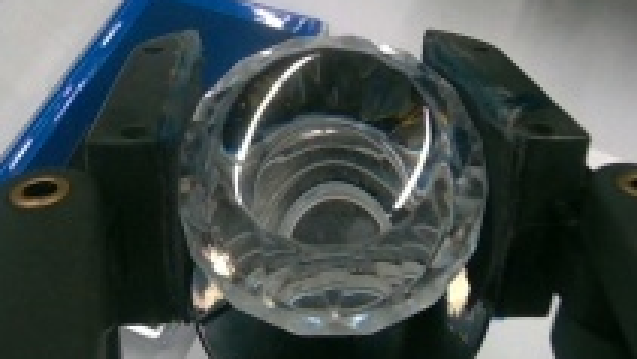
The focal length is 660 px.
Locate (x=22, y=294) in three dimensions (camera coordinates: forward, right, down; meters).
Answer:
(0.062, -0.029, 0.011)

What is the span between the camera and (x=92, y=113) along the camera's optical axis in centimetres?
24.0

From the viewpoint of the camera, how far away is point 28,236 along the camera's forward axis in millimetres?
70

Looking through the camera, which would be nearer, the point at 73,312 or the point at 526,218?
the point at 73,312

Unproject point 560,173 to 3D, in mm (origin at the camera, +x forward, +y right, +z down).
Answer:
(85, 30, -1)

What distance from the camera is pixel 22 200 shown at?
0.251 ft

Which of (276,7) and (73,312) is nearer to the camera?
(73,312)

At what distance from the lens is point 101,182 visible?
8.1cm

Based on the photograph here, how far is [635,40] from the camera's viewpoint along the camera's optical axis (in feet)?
0.88

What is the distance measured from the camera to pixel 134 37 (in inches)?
10.17

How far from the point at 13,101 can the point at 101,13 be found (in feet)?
0.18

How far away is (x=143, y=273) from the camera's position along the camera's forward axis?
8.7cm

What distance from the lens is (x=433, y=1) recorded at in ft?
0.93

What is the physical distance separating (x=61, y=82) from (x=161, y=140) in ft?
0.61

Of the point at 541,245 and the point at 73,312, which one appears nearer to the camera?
the point at 73,312

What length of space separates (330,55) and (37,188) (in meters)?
0.05

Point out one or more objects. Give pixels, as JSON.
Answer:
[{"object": "stamp", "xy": [333, 182]}]

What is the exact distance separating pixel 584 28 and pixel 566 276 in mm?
213
